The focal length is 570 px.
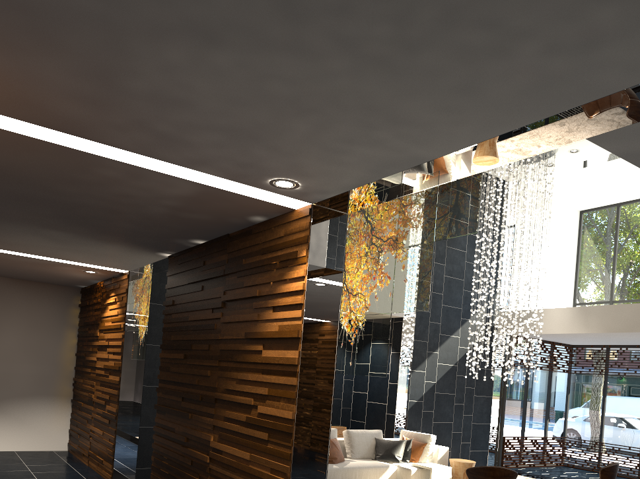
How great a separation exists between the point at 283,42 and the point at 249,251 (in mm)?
2648

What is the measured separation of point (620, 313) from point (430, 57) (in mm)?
9300

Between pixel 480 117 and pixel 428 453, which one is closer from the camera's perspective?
pixel 480 117

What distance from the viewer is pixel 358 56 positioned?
2.29 m

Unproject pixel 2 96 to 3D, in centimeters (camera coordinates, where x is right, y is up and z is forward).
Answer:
(-148, 64, 286)

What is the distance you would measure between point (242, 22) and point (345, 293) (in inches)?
147

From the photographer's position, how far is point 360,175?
136 inches

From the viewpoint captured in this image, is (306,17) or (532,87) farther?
(532,87)

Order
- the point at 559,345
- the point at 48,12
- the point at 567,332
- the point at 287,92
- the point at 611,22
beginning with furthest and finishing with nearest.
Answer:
the point at 559,345 > the point at 567,332 > the point at 287,92 > the point at 48,12 > the point at 611,22

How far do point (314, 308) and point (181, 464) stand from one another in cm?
244

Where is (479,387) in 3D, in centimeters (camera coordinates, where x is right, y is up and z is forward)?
(322, -294, 1112)

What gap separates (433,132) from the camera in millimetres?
2849

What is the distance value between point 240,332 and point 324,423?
1141 millimetres

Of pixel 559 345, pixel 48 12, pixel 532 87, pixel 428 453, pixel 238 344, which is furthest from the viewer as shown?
pixel 559 345

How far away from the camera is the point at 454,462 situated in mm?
7957

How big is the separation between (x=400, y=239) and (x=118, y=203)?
233 centimetres

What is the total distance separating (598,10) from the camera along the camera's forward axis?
1940mm

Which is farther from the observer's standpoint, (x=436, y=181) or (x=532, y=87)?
(x=436, y=181)

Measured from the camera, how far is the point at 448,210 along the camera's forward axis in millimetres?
4714

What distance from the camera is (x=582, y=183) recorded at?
12.1 meters

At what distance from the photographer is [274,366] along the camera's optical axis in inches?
160

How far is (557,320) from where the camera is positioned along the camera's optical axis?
1091 centimetres

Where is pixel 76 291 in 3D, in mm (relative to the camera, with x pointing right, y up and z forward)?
(-4161, -881, 9797)
